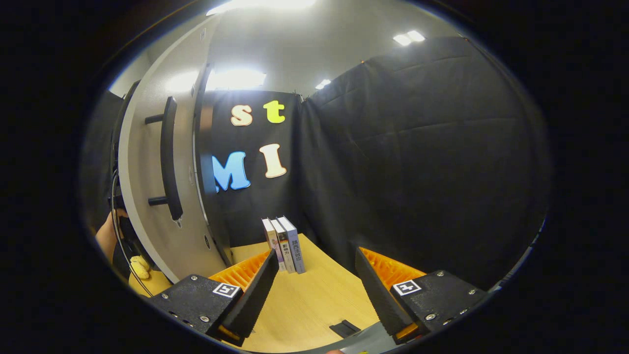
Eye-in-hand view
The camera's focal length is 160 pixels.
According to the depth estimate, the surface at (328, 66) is seventy-six inches from the camera.
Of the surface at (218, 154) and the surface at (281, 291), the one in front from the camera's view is the surface at (281, 291).
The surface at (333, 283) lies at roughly eighteen inches from the camera.
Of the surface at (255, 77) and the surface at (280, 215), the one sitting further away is the surface at (255, 77).
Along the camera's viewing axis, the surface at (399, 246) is twenty-five inches out.
